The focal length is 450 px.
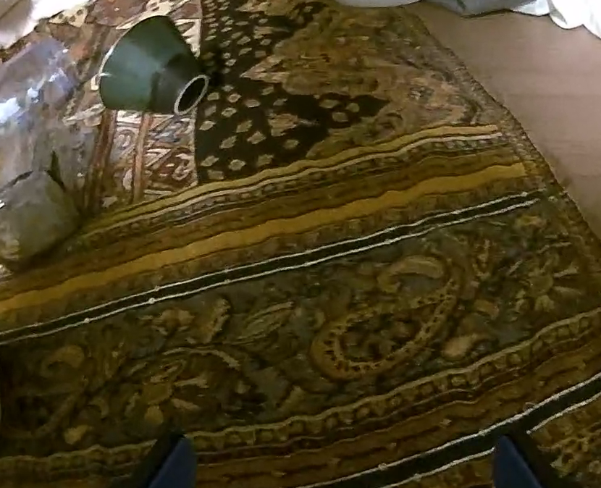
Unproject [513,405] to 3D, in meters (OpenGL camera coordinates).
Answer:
(0.080, -0.059, -0.145)

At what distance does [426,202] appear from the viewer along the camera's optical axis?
20.9 cm

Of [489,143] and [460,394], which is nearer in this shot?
[460,394]

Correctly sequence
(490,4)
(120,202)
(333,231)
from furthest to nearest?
(490,4), (120,202), (333,231)

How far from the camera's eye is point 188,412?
168mm

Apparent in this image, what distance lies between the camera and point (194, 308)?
19.7cm

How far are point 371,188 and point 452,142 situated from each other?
5.7 cm

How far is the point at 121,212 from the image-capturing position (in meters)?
0.245

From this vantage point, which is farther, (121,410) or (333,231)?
(333,231)

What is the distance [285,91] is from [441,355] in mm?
200

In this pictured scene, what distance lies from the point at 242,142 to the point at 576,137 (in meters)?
0.199

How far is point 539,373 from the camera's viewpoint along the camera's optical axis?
0.494ft

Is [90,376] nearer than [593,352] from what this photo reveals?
No

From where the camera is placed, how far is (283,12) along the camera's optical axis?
14.31 inches

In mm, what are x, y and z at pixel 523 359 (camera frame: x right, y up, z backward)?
(88, -43, -155)

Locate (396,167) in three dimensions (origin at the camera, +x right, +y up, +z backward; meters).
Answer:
(0.049, 0.040, -0.226)

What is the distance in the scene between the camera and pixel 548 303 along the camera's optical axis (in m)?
0.167

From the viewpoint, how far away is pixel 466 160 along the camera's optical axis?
22.2cm

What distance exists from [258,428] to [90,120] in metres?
0.281

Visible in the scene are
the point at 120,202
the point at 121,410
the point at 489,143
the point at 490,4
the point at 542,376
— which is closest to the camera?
the point at 542,376

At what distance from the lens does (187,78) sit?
27.0cm

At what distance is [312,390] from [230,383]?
0.034m

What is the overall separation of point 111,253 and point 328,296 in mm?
124
